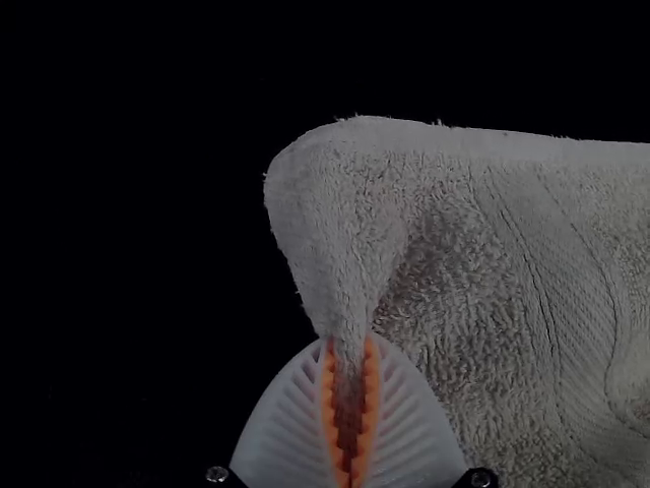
(1) What's the depth to the spot at (x=618, y=381) (mm)? Just the number.
Solution: 150
(2) Need depth of the spot at (x=571, y=448) from the camera. (Unit: mm) Just the number.
Solution: 146
(3) How far into the scene is the spot at (x=510, y=364), counting from the camera (mm)? Just the number.
Solution: 151
(4) How far away does the spot at (x=528, y=267) sit from the point where this was shot (mm)? Just the number.
Solution: 155
(5) Depth estimate for the spot at (x=490, y=197), please. (Unit: mm) Just the number.
Solution: 158
